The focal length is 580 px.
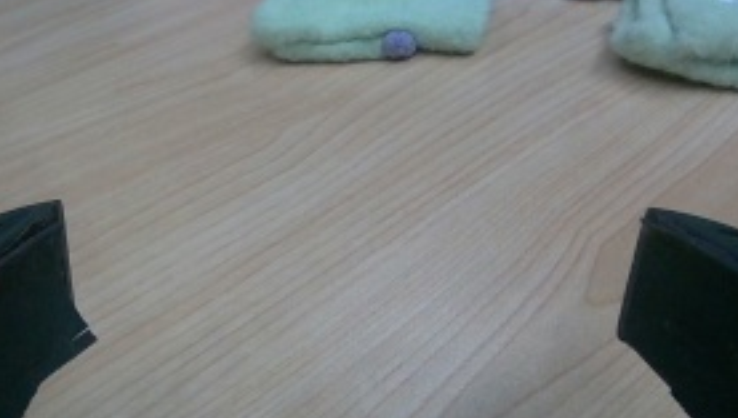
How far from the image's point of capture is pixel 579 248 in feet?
0.576

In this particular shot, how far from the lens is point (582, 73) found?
0.829 feet

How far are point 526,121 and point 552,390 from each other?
11.6 cm

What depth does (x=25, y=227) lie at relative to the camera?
2.92 inches

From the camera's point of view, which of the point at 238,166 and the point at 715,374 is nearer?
the point at 715,374

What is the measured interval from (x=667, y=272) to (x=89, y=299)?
5.92 inches

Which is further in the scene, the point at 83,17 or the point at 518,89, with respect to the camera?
the point at 83,17

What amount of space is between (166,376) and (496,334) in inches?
3.39

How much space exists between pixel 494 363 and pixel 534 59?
16.1 cm

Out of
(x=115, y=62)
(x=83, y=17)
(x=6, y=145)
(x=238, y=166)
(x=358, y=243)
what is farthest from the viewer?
(x=83, y=17)

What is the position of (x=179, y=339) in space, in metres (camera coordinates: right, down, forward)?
(-0.052, 0.036, 0.154)

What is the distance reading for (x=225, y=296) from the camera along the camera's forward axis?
165 millimetres

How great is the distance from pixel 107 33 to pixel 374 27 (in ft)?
0.552

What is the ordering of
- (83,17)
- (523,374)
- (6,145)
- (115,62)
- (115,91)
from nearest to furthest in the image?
(523,374) < (6,145) < (115,91) < (115,62) < (83,17)

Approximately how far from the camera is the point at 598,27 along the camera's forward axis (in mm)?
283

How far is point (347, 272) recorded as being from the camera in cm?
17.1

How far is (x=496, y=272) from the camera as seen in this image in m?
0.169

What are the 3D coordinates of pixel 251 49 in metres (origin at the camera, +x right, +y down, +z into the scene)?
(-0.061, -0.083, 0.293)

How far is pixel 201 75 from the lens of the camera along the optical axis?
27.4cm

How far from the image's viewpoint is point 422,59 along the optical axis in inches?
10.69

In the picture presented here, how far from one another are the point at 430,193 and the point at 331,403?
8.3 cm

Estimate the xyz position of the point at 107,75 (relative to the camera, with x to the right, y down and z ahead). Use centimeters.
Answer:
(-13.4, -6.9, 28.1)

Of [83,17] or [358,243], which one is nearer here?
[358,243]
